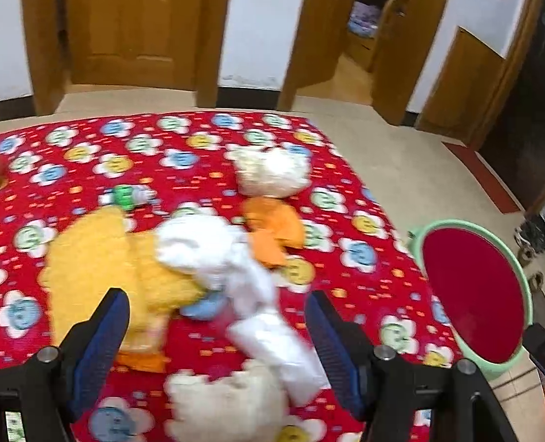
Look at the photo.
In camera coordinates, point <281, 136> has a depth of 15 in.
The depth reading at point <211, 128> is 14 in.
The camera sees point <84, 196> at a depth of 10 in.
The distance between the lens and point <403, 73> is 70 in.
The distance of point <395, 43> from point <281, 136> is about 79 in.
